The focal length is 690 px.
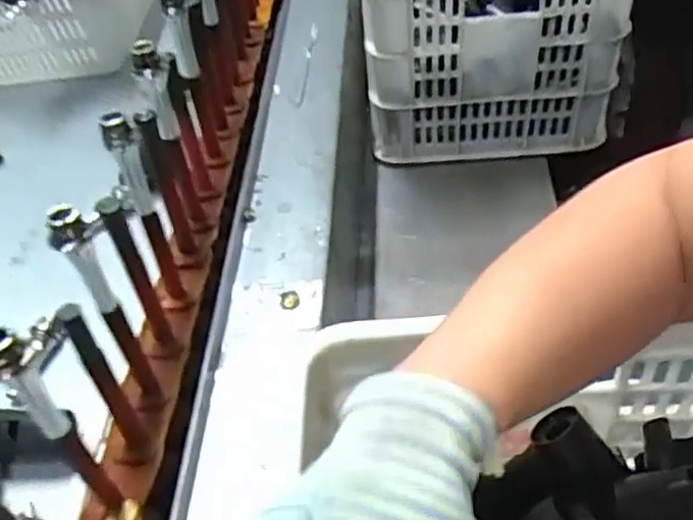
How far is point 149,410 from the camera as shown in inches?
20.71

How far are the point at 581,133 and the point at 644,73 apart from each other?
0.811 m

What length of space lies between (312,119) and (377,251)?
0.578ft

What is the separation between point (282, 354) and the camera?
1.888 ft

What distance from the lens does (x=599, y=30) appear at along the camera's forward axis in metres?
0.884

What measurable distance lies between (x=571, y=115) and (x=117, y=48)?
590mm

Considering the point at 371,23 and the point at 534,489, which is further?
the point at 371,23

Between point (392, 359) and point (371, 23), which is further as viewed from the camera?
point (371, 23)

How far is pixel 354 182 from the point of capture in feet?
3.266

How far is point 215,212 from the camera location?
0.688m

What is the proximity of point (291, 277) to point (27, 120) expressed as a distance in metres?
0.427

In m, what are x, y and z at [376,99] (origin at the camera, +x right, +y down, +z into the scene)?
(0.041, -0.207, 0.939)

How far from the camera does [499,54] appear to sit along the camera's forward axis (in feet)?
2.968

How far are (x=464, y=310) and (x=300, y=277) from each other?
330 mm

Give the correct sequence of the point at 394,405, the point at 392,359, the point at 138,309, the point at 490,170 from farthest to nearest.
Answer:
the point at 490,170, the point at 138,309, the point at 392,359, the point at 394,405

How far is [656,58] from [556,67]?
86.9 centimetres

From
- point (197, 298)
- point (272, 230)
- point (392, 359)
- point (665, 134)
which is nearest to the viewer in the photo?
point (392, 359)

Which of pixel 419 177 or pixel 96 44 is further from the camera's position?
pixel 419 177

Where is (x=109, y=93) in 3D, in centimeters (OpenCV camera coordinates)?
(-26.3, -18.2, 79.9)

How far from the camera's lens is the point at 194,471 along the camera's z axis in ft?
1.665

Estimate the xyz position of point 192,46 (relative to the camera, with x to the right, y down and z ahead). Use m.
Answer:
(-0.144, -0.197, 0.676)

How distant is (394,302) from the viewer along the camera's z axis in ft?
2.614

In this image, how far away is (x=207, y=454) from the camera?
51.7cm
